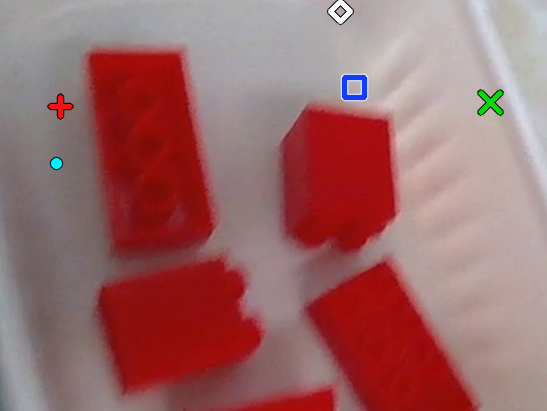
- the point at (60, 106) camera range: 24 centimeters
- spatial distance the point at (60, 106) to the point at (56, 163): 2 centimeters
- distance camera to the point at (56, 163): 23 centimeters
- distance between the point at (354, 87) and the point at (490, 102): 7 centimeters
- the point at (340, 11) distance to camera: 27 centimeters
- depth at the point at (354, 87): 27 centimeters
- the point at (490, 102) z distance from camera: 22 centimeters
